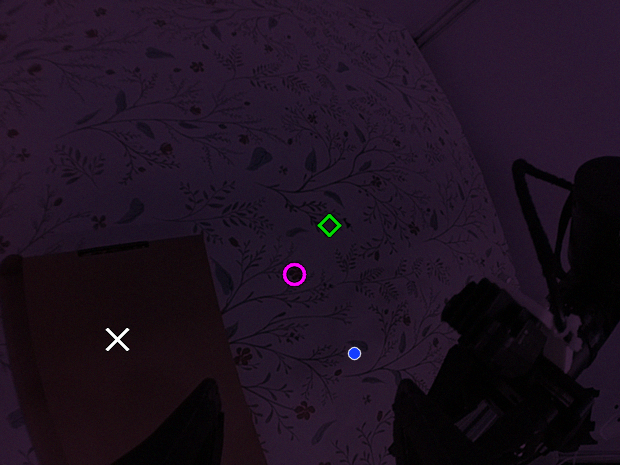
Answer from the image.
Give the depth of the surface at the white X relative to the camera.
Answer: It's about 174 mm away.
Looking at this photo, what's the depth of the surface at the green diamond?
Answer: Estimated at 330 mm.
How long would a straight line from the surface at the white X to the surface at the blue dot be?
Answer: 209 mm or so.
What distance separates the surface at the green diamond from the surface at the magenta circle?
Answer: I get 68 mm.
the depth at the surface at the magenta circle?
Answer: 292 mm or so.
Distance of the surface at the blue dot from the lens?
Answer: 297 mm, roughly.
